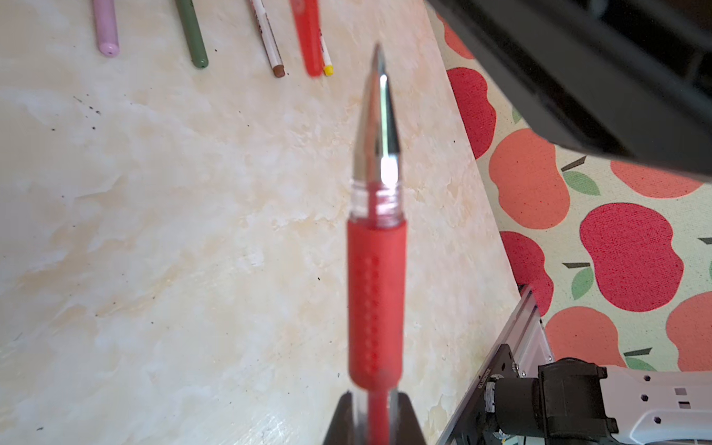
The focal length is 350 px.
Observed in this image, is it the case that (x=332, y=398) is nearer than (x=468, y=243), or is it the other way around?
(x=332, y=398)

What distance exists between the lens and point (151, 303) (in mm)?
216

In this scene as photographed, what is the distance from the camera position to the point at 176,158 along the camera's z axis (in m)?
0.245

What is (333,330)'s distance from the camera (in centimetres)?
31.2

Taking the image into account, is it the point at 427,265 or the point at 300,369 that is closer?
the point at 300,369

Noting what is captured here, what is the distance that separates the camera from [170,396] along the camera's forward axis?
8.36 inches

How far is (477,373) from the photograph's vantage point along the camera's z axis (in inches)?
18.79

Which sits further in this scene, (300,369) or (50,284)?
(300,369)

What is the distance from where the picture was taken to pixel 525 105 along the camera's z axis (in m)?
0.077

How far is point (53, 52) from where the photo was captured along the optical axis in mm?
208

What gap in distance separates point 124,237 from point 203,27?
0.562 ft

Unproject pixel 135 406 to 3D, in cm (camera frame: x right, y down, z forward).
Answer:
(-11.8, 9.2, 20.0)

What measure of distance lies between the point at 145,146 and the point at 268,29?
162 mm

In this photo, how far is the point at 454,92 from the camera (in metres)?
0.728

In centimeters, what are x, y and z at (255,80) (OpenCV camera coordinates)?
(-8.7, -11.8, 31.2)

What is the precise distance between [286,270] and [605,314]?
2.122 feet

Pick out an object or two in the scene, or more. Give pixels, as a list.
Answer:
- red pen (375, 292)

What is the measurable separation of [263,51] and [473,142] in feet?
1.702
